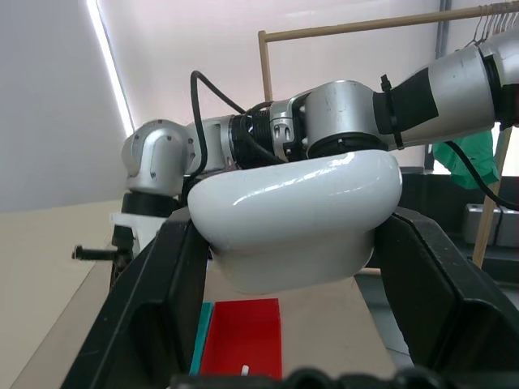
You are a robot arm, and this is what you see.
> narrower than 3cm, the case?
Nope.
